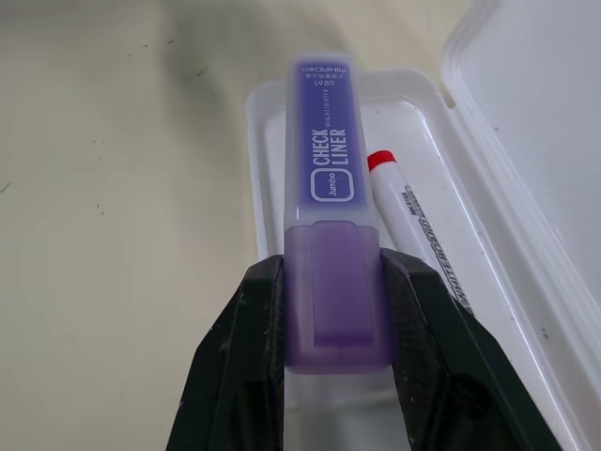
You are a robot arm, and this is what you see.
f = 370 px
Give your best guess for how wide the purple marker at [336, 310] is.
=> 2.4 cm
